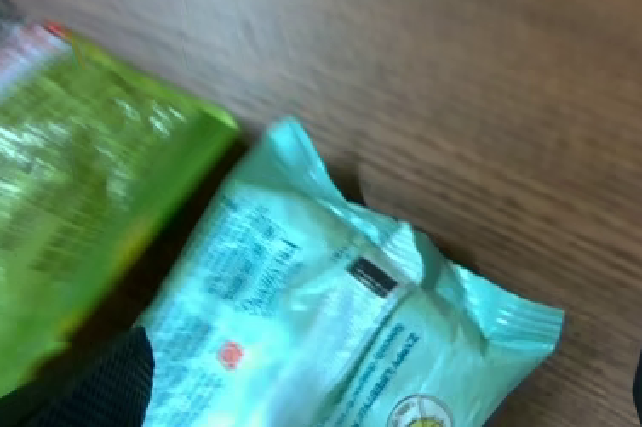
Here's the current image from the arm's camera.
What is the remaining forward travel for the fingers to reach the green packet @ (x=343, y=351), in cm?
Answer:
1.0cm
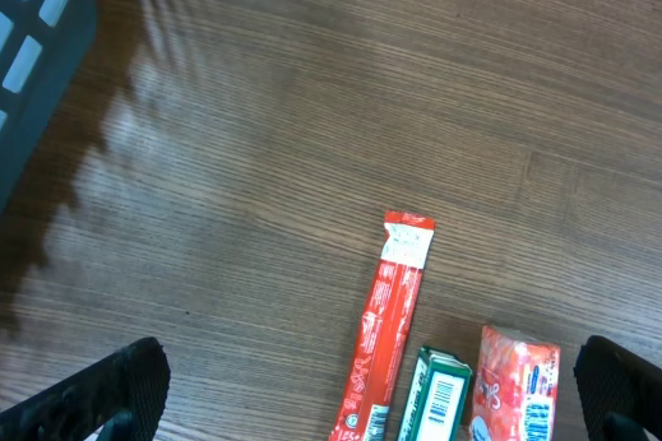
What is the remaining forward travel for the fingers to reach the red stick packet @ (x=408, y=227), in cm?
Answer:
15.3cm
